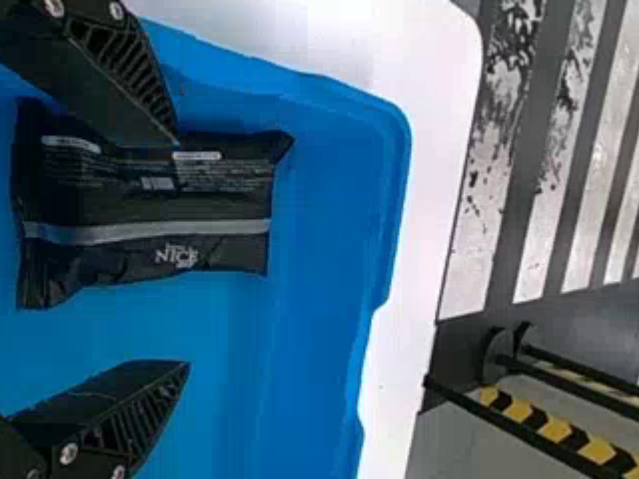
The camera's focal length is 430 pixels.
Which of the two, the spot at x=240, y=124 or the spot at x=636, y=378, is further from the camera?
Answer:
spot at x=636, y=378
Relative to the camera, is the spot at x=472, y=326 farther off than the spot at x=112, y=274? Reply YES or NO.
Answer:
YES.
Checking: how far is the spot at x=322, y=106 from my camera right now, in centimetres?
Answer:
21.6
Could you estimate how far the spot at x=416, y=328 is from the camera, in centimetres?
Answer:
42.8
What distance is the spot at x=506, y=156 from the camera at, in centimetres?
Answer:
198.0
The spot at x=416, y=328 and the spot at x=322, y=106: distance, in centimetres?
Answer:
28.0
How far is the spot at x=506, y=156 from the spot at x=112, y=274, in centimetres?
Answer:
206.4
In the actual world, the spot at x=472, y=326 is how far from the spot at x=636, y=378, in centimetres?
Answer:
474.0
